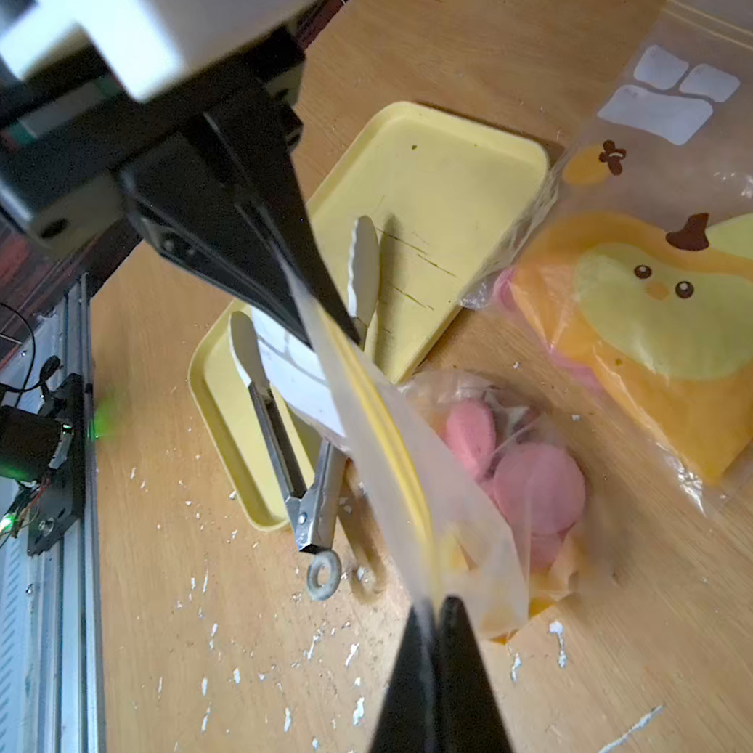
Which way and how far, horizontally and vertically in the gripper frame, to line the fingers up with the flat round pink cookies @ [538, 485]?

Right 5.1 centimeters, down 6.8 centimeters.

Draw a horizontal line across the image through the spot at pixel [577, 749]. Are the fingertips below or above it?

Above.

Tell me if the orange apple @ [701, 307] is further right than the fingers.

Yes.

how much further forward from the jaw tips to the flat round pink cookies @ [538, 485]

11.5 centimeters.

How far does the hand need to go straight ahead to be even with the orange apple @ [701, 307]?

13.5 centimeters.

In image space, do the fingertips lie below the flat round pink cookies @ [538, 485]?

Yes.

